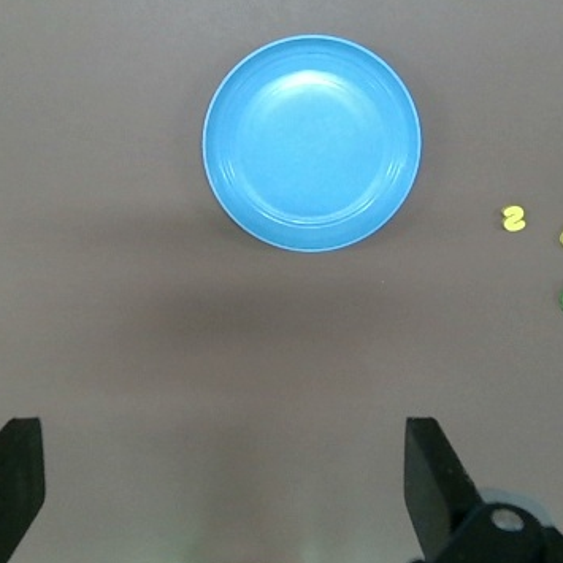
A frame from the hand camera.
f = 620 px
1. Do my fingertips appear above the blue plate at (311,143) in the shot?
no
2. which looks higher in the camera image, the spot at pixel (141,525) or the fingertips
the fingertips
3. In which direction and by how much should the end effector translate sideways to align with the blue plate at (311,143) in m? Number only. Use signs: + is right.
0.053
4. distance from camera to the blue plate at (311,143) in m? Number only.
0.574
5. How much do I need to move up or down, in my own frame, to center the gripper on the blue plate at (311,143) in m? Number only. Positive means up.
0.077
